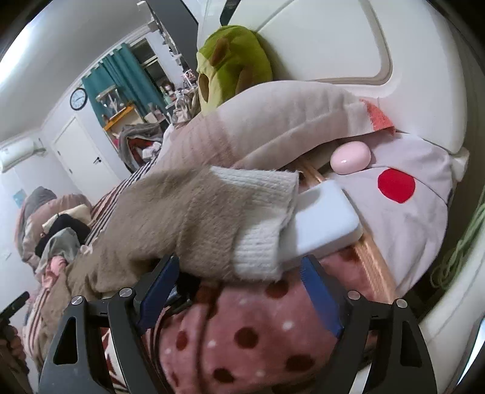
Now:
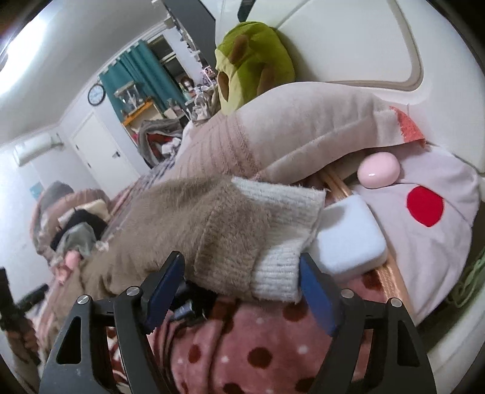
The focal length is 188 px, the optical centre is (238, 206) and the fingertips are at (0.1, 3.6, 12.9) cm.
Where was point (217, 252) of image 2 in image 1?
[197, 234]
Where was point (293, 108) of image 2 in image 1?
[269, 104]
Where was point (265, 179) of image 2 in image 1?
[241, 168]
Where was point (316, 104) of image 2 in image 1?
[290, 99]
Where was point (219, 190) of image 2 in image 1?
[199, 179]
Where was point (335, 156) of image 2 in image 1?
[308, 146]
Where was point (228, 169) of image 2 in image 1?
[207, 160]
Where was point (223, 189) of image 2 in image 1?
[202, 177]
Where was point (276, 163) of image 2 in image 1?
[252, 154]
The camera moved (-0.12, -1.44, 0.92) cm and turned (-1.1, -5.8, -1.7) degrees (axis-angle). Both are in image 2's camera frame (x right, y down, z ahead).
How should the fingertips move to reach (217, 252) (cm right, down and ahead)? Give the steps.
In image 1: (197, 234)
Lens distortion: small
With the camera's turn undone = (197, 234) rotated by (1.1, 5.8, 1.7) degrees = (216, 229)
Disparity in y = 229 - 252 = -23 px
Pixels from centre = 229 - 206 = 23 px
Depth = (focal length * move down - pixels from centre * move ahead) / disparity = (188 * (-1.44) - 23 * 0.92) / (-23) = (-270.72 - 21.16) / (-23) = -291.88 / (-23) = 12.7 cm
Right of the camera = (x - centre x) * depth / focal length = (217 - 238) * 12.7 / 188 = -1.4 cm
Down from the camera = (y - centre y) * depth / focal length = (252 - 206) * 12.7 / 188 = 3.1 cm
From the fingertips = (right, down, depth) - fingertips = (-1.4, 3.1, 12.7) - (0.1, 3.6, 12.9) = (-1.5, -0.5, -0.2) cm
Would closing now pinch that exact spot? yes
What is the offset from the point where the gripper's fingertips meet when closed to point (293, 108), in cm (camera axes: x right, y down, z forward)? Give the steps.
In image 1: (269, 104)
Lens distortion: too large to triangulate
Depth by eye ≈ 15.8 cm
Right of the camera ≈ 5.4 cm
Down from the camera ≈ -9.5 cm
From the fingertips = (right, down, depth) - fingertips = (5.4, -9.5, 15.8) - (0.1, 3.6, 12.9) = (5.3, -13.1, 2.9) cm
Would closing now pinch that exact spot? no
